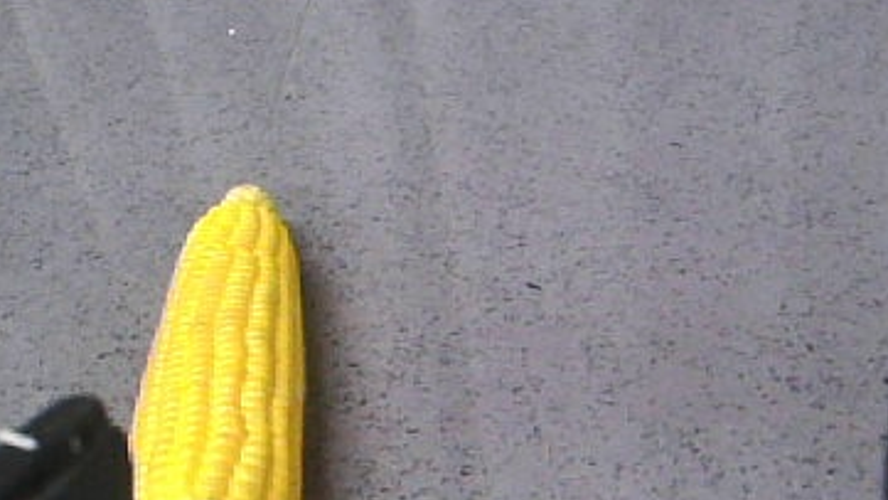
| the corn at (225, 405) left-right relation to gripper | left |
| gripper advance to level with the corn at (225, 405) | 19.7 centimeters |
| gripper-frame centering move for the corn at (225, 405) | 8.0 centimeters left; 11.9 centimeters down |
